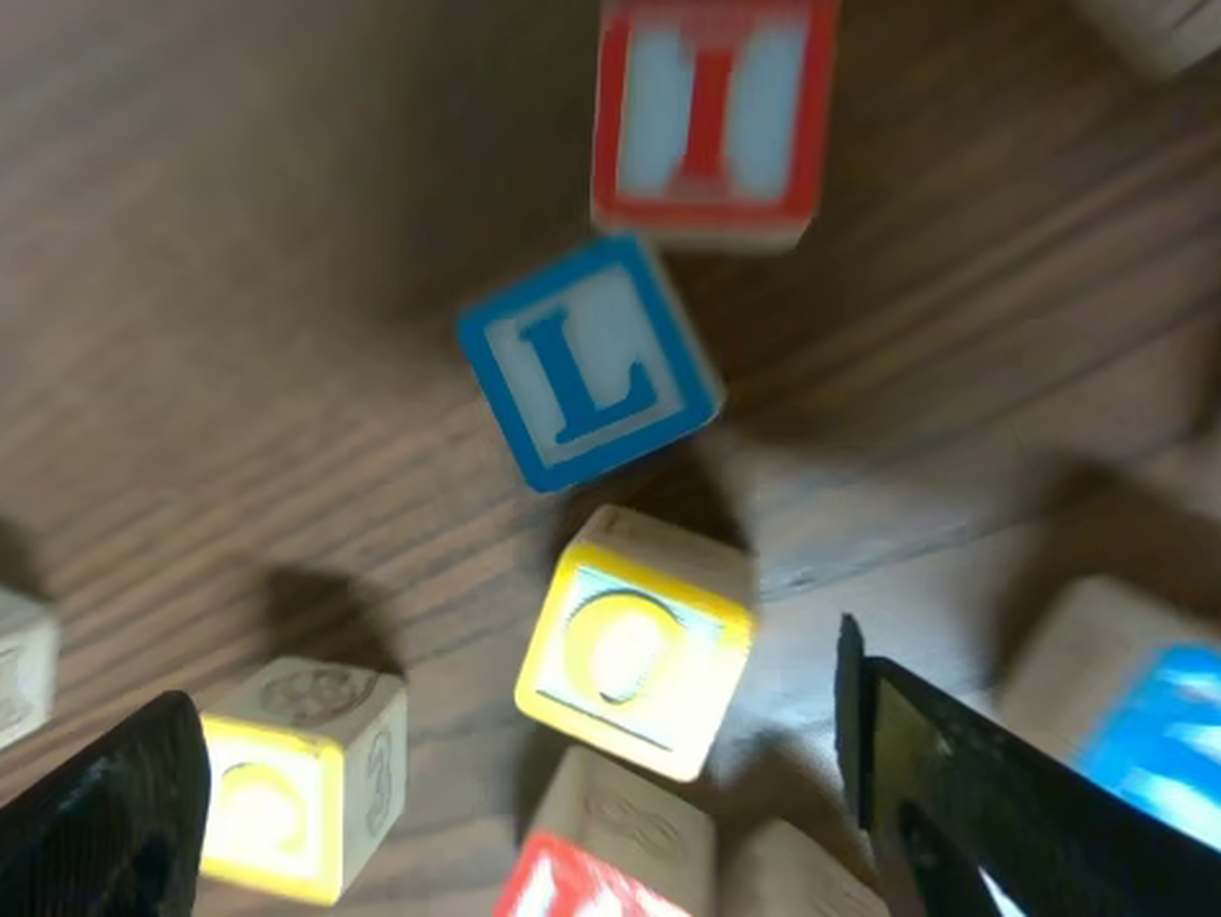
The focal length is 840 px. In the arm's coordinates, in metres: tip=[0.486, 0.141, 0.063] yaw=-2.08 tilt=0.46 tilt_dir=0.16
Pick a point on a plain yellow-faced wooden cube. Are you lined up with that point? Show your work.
Plain yellow-faced wooden cube: at (642, 642)
Going straight down, the gripper lands at: (567, 668)
Error right in the picture ~ 0.012 m
Error up in the picture ~ 0.005 m
Picture right, in the arm's axes = (cos(yaw), sin(yaw)) = (cos(-2.08), sin(-2.08)) = (-0.487, -0.873)
Picture up, in the arm's axes = (-sin(yaw), cos(yaw)) = (0.873, -0.487)
Move = error right * picture right + error up * picture up = 0.012 * (-0.487, -0.873) + 0.005 * (0.873, -0.487) = (-0.001, -0.013) m
Target = tip + move = (0.486, 0.141) + (-0.001, -0.013) = (0.485, 0.128) m
Distance to move = sqrt((-0.001)**2 + (-0.013)**2) = 0.013 m
Lined up (within 0.02 m)? 0.013 < 0.02, so yes
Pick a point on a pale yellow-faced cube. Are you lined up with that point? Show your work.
Pale yellow-faced cube: at (789, 879)
Going straight down, the gripper lands at: (567, 668)
Error right in the picture ~ 0.033 m
Error up in the picture ~ -0.037 m
Picture right, in the arm's axes = (cos(yaw), sin(yaw)) = (cos(-2.08), sin(-2.08)) = (-0.487, -0.873)
Picture up, in the arm's axes = (-sin(yaw), cos(yaw)) = (0.873, -0.487)
Move = error right * picture right + error up * picture up = 0.033 * (-0.487, -0.873) + (-0.037) * (0.873, -0.487) = (-0.048, -0.011) m
Target = tip + move = (0.486, 0.141) + (-0.048, -0.011) = (0.438, 0.130) m
Distance to move = sqrt((-0.048)**2 + (-0.011)**2) = 0.049 m
Lined up (within 0.02 m)? 0.049 >= 0.02, so no
